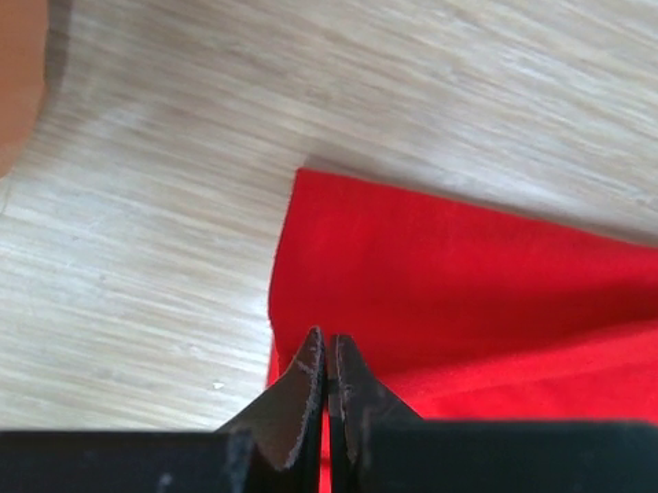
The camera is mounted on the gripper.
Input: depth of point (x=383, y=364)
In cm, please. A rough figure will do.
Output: 22 centimeters
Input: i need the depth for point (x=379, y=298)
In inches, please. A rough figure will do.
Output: 9 inches
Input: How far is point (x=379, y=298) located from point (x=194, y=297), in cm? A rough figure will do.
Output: 7 centimeters
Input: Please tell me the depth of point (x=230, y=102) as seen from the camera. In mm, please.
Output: 193 millimeters
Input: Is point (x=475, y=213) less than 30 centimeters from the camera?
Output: yes
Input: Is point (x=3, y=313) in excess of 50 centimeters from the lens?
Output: no
